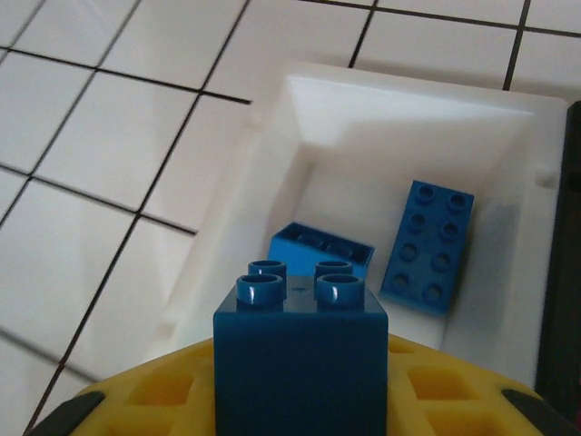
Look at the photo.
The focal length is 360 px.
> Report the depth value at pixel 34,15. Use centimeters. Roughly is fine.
33 cm
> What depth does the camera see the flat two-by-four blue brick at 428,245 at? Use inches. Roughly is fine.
7 in
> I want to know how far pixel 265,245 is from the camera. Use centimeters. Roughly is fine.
19 cm
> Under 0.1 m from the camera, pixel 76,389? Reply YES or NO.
NO
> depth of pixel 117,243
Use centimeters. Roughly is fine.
23 cm
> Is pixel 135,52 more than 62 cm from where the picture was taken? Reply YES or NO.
NO
